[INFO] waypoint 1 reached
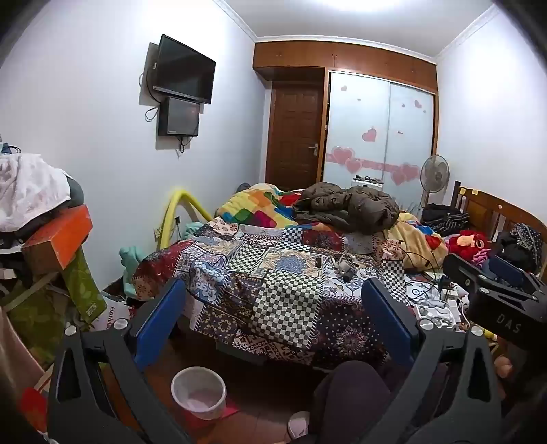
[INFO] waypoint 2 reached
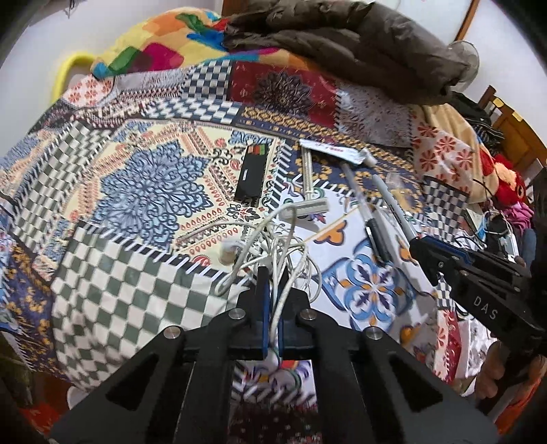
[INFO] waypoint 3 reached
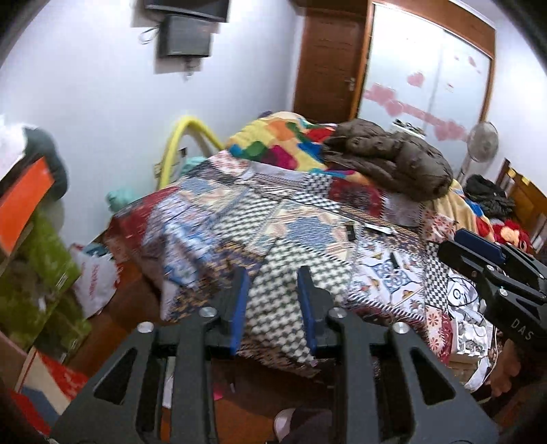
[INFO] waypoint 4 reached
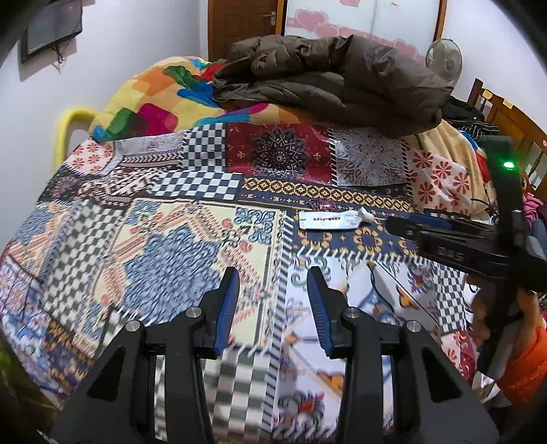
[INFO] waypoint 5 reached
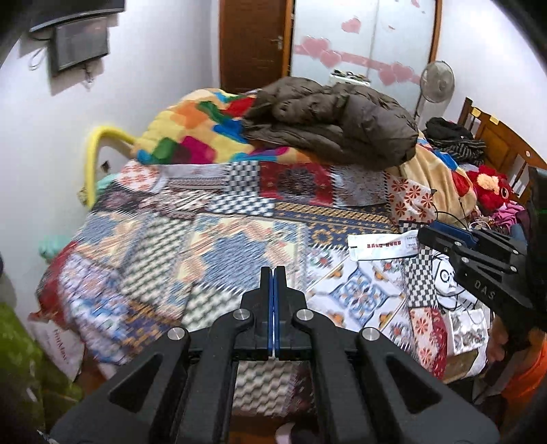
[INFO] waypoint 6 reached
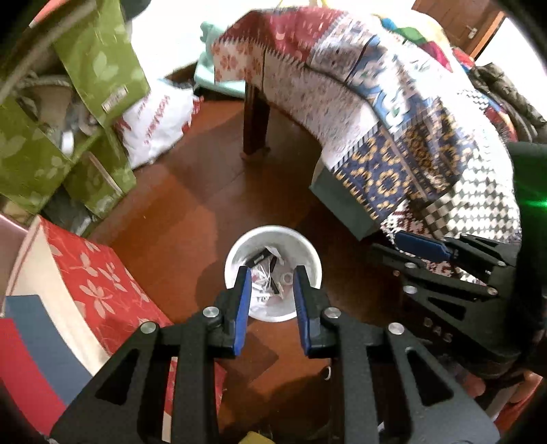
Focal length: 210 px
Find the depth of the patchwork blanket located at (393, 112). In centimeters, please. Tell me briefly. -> Close to 23 centimeters.
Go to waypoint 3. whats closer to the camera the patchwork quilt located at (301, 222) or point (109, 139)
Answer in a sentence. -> The patchwork quilt located at (301, 222) is in front.
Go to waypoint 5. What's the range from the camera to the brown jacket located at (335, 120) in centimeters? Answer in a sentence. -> I'd estimate 48 centimeters.
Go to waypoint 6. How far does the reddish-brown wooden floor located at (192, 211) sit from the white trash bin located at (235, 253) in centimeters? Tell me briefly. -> Close to 28 centimeters.
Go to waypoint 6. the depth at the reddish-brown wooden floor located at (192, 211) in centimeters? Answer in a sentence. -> I'd say 60 centimeters.
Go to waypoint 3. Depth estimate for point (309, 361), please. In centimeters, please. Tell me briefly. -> Looks like 38 centimeters.
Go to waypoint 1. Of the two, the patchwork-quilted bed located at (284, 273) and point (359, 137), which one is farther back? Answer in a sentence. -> I'd go with point (359, 137).
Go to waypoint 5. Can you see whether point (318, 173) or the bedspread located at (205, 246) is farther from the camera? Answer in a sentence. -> It's point (318, 173).
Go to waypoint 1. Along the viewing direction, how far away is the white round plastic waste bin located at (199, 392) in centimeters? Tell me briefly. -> Approximately 58 centimeters.
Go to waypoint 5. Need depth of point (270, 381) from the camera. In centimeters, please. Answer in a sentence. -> It's about 28 centimeters away.
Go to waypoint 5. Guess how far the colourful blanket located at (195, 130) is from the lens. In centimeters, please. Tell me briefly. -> Approximately 65 centimeters.
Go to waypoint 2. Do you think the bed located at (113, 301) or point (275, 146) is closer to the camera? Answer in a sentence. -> The bed located at (113, 301) is the nearer one.
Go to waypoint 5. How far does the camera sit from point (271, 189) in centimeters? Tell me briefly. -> 58 centimeters from the camera.
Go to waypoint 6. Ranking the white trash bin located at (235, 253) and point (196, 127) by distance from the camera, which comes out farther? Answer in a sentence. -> It's point (196, 127).
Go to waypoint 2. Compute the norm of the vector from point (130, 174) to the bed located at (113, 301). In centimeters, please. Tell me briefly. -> Roughly 13 centimeters.
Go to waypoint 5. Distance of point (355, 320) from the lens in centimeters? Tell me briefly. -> Approximately 30 centimeters.
